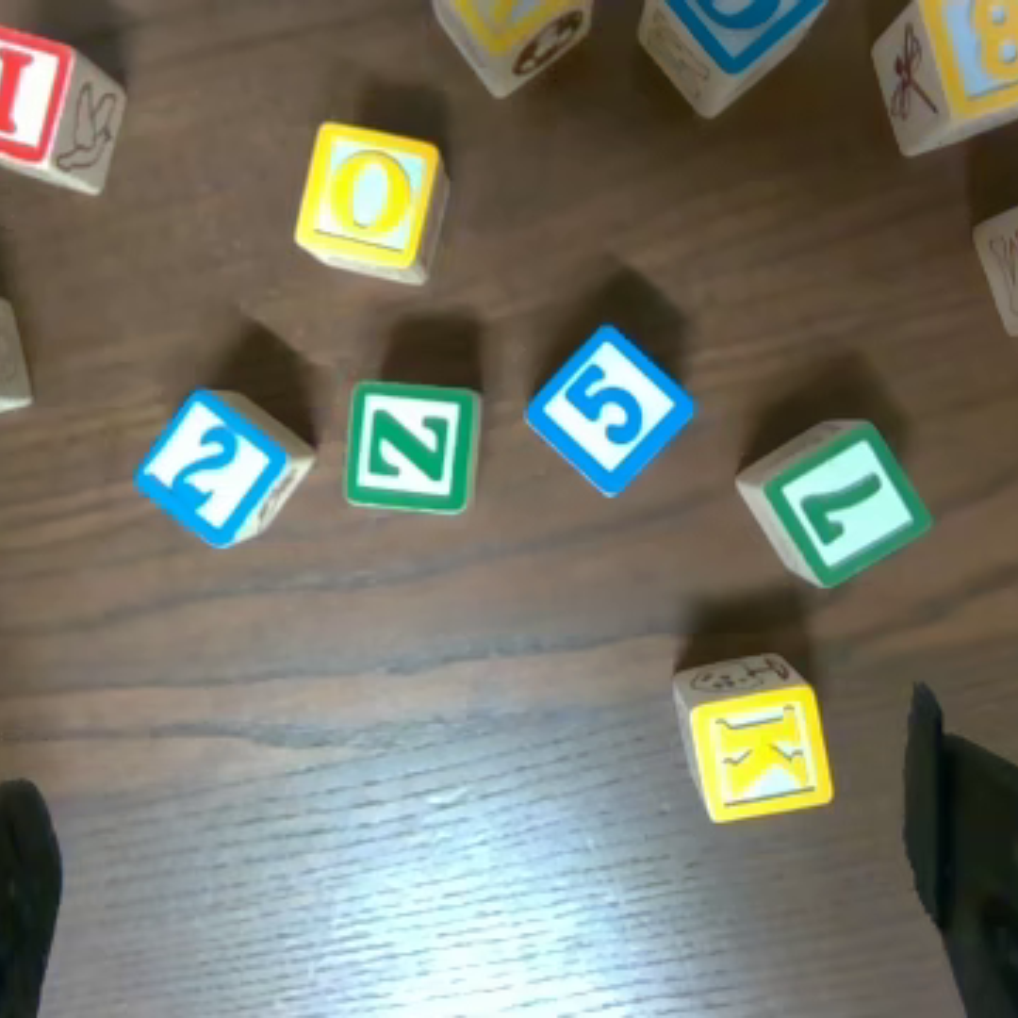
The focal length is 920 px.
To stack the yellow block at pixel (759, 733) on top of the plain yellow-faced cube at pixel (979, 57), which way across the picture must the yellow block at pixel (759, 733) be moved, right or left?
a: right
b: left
a
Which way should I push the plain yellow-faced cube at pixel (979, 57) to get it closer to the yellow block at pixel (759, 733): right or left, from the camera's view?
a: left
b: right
a
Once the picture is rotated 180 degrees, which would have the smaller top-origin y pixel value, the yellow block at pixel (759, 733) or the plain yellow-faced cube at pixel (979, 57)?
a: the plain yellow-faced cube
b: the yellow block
b
